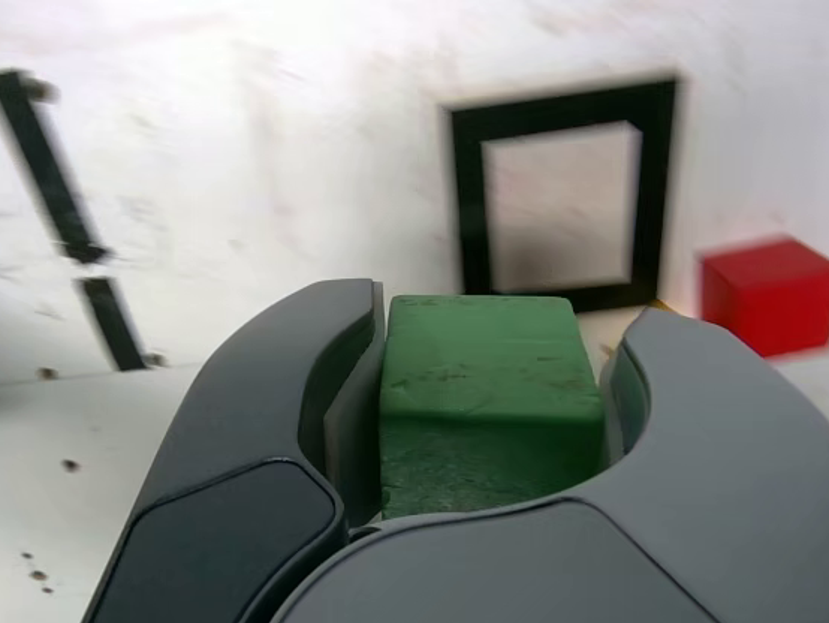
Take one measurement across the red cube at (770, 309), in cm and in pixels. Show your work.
True size ≈ 5.3 cm
Opposite edges: (770, 238), (770, 355)
Size in pixels = 355 − 238 = 117 px
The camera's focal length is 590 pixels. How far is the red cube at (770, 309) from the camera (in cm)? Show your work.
Depth = focal length × true size / size in pixels = 590 × 5.3 / 117 = 26.7 cm
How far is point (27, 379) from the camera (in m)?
0.326
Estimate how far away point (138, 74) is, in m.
0.241
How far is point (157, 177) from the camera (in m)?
0.263
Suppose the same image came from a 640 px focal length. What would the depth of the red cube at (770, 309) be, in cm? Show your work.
Depth = focal length × true size / size in pixels = 640 × 5.3 / 117 = 29.0 cm
